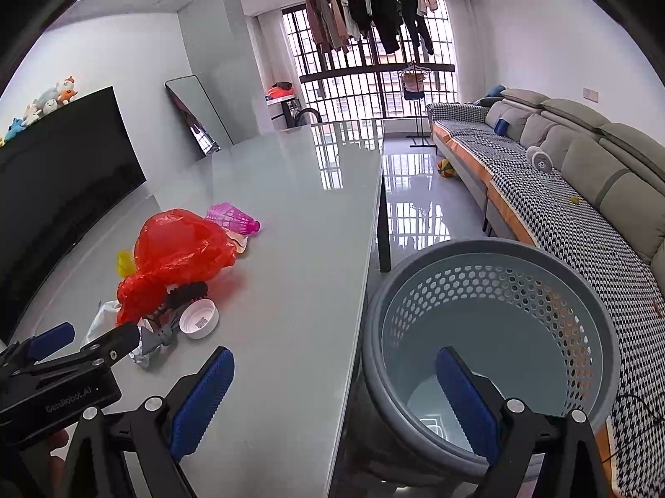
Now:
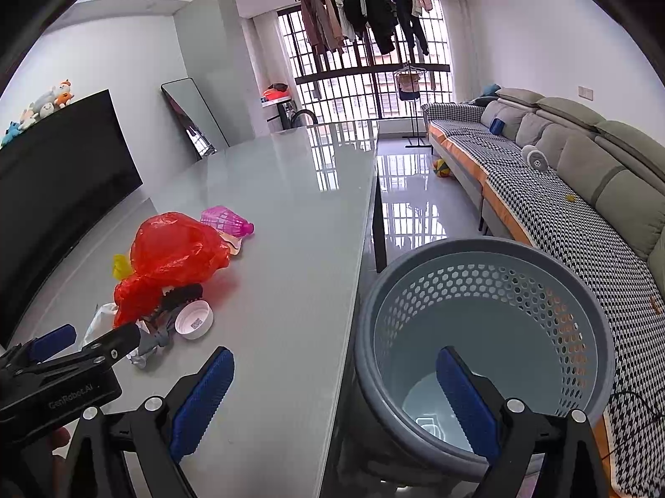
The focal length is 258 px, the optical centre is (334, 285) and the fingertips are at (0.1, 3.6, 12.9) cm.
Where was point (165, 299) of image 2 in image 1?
[169, 298]
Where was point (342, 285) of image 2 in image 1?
[350, 284]
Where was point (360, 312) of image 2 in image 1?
[369, 311]
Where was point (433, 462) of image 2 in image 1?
[436, 461]
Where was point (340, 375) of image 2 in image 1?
[349, 373]
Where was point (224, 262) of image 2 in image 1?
[230, 260]
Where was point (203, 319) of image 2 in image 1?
[208, 318]
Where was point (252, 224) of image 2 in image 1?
[258, 222]
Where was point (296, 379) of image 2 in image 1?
[303, 378]
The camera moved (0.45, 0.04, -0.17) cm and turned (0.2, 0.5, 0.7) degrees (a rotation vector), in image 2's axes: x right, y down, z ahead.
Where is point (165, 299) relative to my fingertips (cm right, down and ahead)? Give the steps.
In image 1: (169, 298)
Lens distortion: too large to triangulate
Estimated depth ≈ 21.5 cm
Right of the camera ≈ -16.7 cm
Down from the camera ≈ 1.5 cm
Offset = (right, down, depth) - fingertips = (-16.7, 1.5, 21.5) - (0.1, 3.6, 12.9) = (-16.8, -2.1, 8.6) cm
Between the fingers? no
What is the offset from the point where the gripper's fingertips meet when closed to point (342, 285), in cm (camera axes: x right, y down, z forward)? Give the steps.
In image 1: (350, 284)
Lens distortion: small
With the camera's turn undone = (350, 284) rotated by (-0.2, -0.5, -0.7) degrees = (348, 285)
Parallax in x = 348 - 342 = 6 px, too small to triangulate
Estimated depth ≈ 22.2 cm
Right of the camera = (x - centre x) × depth / focal length = (342 - 334) × 22.2 / 258 = 0.7 cm
Down from the camera = (y - centre y) × depth / focal length = (285 - 285) × 22.2 / 258 = 0.0 cm
Offset = (right, down, depth) - fingertips = (0.7, 0.0, 22.2) - (0.1, 3.6, 12.9) = (0.6, -3.6, 9.3) cm
Between the fingers? no
